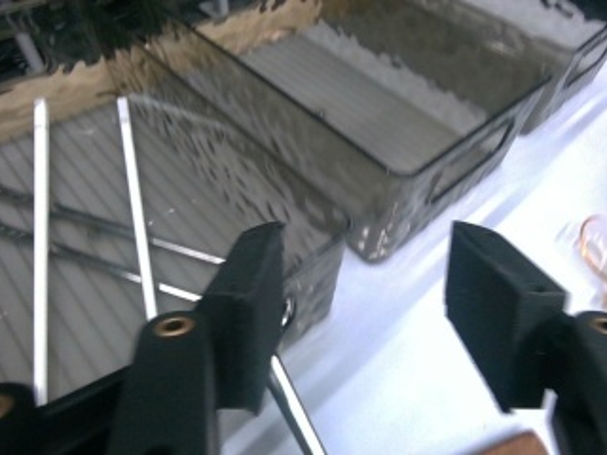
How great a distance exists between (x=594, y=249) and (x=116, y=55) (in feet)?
1.14

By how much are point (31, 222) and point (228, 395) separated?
0.759 ft

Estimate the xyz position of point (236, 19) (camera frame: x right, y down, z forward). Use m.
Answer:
(-0.060, -0.188, 0.374)

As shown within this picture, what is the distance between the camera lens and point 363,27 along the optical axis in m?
0.35

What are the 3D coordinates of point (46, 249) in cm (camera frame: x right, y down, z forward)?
(-14.3, 1.2, 23.7)

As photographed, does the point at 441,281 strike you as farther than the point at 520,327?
Yes

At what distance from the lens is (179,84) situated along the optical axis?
0.23 meters

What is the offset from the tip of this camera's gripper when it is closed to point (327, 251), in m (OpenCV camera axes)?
(-0.008, 0.003, 0.050)

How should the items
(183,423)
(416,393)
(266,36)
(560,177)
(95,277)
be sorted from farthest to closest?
(266,36) > (560,177) > (95,277) > (416,393) > (183,423)

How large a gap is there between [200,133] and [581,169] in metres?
0.29

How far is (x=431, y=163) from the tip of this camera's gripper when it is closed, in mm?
98

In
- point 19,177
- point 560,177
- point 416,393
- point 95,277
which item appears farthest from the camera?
point 560,177

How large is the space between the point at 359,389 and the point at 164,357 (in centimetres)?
15.7

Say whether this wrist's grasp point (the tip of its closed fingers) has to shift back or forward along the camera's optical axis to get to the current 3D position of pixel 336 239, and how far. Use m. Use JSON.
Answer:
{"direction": "forward", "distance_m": 0.052}

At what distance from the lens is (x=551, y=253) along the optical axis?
0.840 ft

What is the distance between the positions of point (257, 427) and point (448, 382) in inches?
3.79

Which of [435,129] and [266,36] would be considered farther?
[266,36]

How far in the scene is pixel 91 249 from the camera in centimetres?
24.2

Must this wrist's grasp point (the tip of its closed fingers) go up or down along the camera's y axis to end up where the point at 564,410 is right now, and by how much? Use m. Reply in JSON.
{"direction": "down", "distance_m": 0.023}

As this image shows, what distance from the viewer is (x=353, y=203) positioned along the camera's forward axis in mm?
222

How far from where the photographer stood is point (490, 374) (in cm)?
7.8

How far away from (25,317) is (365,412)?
0.17 metres

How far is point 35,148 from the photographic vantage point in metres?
0.29

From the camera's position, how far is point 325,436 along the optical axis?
185mm

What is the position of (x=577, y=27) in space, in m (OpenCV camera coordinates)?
(0.269, -0.196, 0.383)

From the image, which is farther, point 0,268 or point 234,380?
point 0,268

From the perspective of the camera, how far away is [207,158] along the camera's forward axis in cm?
25.3
